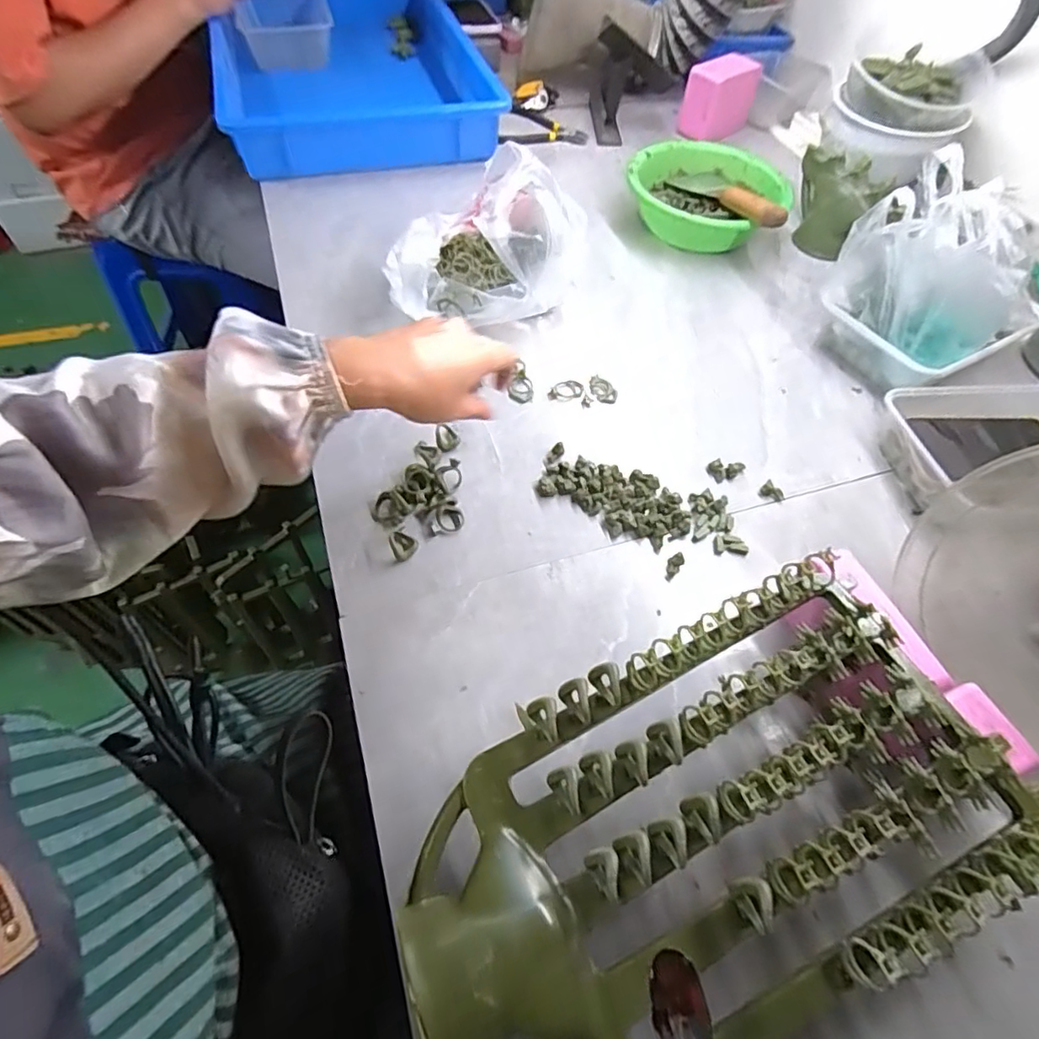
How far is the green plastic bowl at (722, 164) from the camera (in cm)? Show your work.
Edges: (626, 178), (794, 198)
True size: about 21.9 cm
Size in the image = sqrt((794 - 626)^2 + (198 - 178)^2) = 169 px
Focal length: about 580 px
Depth = focal length * true size / size in the image = 580 * 21.9 / 169 = 75.2 cm
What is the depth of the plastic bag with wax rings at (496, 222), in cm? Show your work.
Edges: (408, 317), (558, 183)
True size: about 21.3 cm
Size in the image = sqrt((558 - 408)^2 + (317 - 183)^2) = 201 px
Depth = focal length * true size / size in the image = 580 * 21.3 / 201 = 61.5 cm
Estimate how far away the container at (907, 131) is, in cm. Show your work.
Edges: (832, 91), (957, 141)
True size: about 17.0 cm
Size in the image = sqrt((957 - 832)^2 + (141 - 91)^2) = 135 px
Depth = focal length * true size / size in the image = 580 * 17.0 / 135 = 73.0 cm
